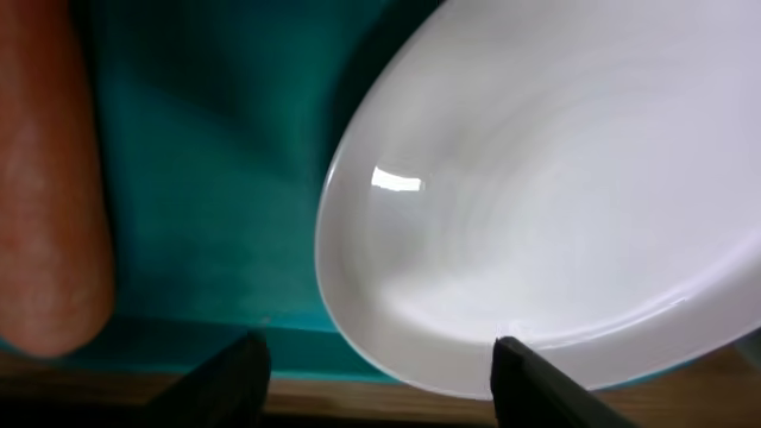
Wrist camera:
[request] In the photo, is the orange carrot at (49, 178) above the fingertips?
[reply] Yes.
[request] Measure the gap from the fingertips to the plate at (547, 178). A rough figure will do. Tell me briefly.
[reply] 77 mm away.
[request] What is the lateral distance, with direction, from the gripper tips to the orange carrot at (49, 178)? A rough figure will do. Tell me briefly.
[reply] 80 mm left or so.
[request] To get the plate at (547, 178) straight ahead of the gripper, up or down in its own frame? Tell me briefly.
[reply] The gripper should go up.
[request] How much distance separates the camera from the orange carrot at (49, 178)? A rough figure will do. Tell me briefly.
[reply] Looks like 93 mm.
